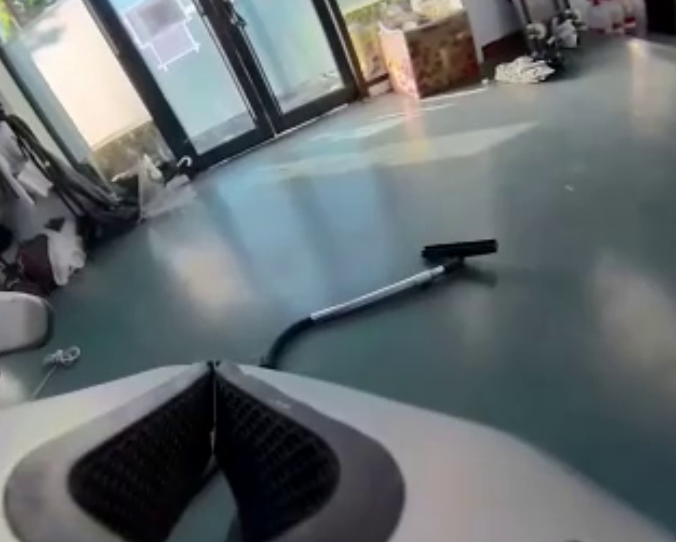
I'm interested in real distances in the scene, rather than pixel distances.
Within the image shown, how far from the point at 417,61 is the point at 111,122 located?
2915mm

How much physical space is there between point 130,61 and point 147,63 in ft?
0.55

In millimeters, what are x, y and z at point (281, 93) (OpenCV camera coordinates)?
(-449, -1663, 2814)

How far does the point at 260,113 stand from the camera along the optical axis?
283.9 cm

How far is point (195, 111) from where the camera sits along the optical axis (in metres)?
2.65

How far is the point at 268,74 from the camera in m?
2.66

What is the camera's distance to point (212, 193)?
8.319 ft

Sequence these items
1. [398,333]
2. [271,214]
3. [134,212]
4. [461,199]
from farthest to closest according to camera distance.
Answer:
1. [134,212]
2. [271,214]
3. [461,199]
4. [398,333]

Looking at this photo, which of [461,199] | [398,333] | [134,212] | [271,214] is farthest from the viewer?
[134,212]

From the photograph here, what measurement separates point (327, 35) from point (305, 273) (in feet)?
7.75

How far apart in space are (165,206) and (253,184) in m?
0.96

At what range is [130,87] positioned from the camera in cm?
231.4

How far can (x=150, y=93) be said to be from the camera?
2388mm

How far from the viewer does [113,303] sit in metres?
1.79

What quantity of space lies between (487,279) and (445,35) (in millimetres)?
2256

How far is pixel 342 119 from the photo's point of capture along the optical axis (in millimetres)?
2838

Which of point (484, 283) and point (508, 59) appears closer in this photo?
point (484, 283)

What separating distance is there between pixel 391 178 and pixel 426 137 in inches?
19.43

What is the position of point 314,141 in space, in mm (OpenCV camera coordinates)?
(-159, -1082, 2673)

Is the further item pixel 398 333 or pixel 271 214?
pixel 271 214

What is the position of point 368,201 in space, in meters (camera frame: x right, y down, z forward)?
(0.174, -0.371, 1.843)

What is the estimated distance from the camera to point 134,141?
8.687 ft
